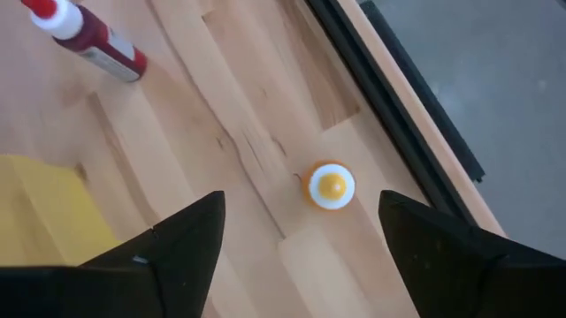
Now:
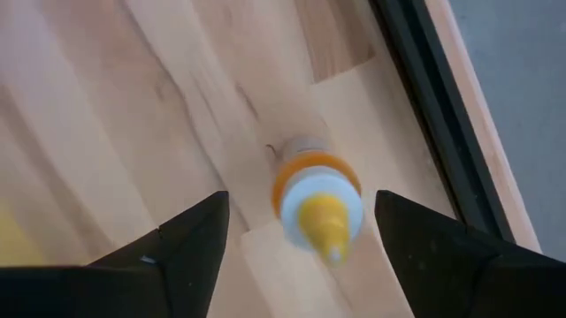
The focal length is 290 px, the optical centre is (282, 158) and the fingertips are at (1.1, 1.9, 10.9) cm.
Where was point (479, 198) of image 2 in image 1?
[447, 198]
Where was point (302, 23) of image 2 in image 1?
[311, 94]
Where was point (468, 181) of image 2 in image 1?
[436, 186]
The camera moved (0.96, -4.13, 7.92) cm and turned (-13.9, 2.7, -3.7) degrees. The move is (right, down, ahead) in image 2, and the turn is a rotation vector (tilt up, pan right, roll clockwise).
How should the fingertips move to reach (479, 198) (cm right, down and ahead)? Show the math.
Match in image 1: (447, 198)
Lens distortion: small
With the camera's turn undone = (447, 198) rotated by (13.9, -2.7, 3.7) degrees = (428, 137)
Parallax in y = 137 - 198 = -61 px
Pixels from centre = 137 - 158 = -21 px
Depth = (focal length · move down - pixels from centre · move ahead) / parallax = (290 · (-4.13) - (-21) · 7.92) / (-61) = (-1197.7 - (-166.32)) / (-61) = -1031.38 / (-61) = 16.9 cm
Right of the camera ≈ 11.7 cm
Down from the camera ≈ 2.3 cm
Offset = (right, down, depth) - fingertips = (11.7, 2.3, 16.9) - (1.1, 1.9, 10.9) = (10.6, 0.4, 6.0) cm
Between the fingers? no
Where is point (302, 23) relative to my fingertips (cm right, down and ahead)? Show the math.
Match in image 1: (311, 94)
Lens distortion: small
With the camera's turn undone = (311, 94) rotated by (13.9, -2.7, 3.7) degrees = (306, 17)
Parallax in y = 17 - 23 = -6 px, too small to triangulate
Depth ≈ 17.4 cm
Right of the camera = (x - centre x) · depth / focal length = (302 - 282) · 17.4 / 290 = 1.2 cm
Down from the camera = (y - centre y) · depth / focal length = (23 - 158) · 17.4 / 290 = -8.1 cm
Offset = (right, down, depth) - fingertips = (1.2, -8.1, 17.4) - (1.1, 1.9, 10.9) = (0.1, -10.0, 6.5) cm
Between the fingers? no
